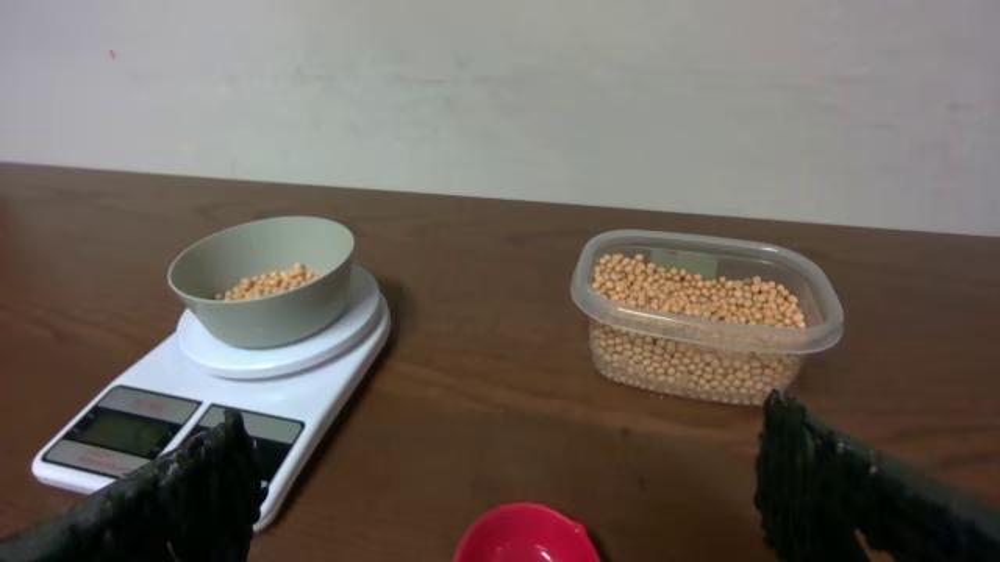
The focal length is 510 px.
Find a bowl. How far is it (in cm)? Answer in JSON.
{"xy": [255, 248], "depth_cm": 39.1}
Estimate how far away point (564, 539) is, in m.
0.22
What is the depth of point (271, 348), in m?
0.33
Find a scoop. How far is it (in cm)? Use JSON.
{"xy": [522, 531], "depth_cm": 23.1}
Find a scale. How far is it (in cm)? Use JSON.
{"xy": [286, 383], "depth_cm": 32.5}
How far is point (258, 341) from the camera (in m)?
0.32
